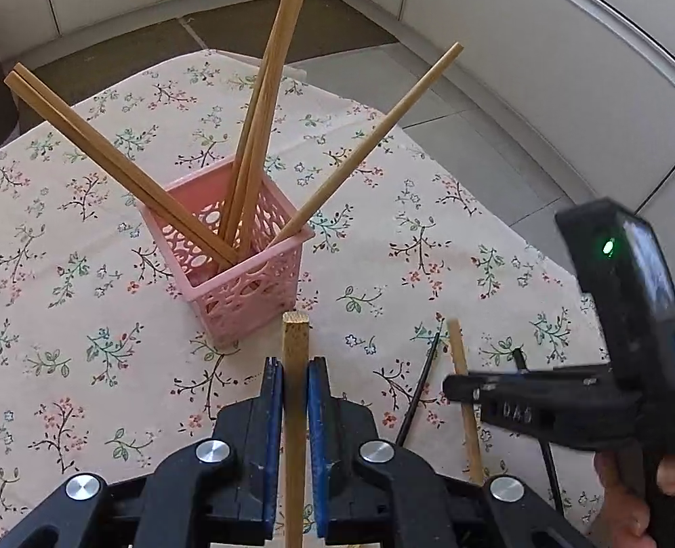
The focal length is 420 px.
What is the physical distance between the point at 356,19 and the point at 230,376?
3.763ft

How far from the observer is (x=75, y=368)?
0.863 ft

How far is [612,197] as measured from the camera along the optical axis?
67.0cm

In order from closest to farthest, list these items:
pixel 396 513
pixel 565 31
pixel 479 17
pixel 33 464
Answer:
pixel 396 513
pixel 33 464
pixel 565 31
pixel 479 17

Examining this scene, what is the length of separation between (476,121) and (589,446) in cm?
89.4

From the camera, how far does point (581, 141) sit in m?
0.684

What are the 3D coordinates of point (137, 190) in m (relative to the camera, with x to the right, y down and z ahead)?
(-0.110, -0.047, 0.209)

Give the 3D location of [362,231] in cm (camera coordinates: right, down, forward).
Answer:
(2.1, -3.6, 35.7)

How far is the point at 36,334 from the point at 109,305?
70 mm

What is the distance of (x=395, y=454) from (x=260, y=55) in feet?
3.397

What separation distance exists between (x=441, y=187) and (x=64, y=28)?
1056 millimetres

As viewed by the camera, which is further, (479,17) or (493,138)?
(493,138)

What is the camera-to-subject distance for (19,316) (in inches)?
10.74

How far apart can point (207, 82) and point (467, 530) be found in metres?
0.483

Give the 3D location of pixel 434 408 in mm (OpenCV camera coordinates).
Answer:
(72, 97, 287)

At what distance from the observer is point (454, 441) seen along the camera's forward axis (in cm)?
27.6

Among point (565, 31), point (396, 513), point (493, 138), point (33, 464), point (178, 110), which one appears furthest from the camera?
point (493, 138)

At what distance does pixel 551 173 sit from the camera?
82.3 cm

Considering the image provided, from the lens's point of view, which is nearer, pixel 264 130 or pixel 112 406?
pixel 264 130

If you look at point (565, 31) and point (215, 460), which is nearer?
point (215, 460)

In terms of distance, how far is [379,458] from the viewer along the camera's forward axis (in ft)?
0.256

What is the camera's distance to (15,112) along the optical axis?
28.48 inches

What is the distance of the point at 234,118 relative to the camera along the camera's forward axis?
0.413 meters
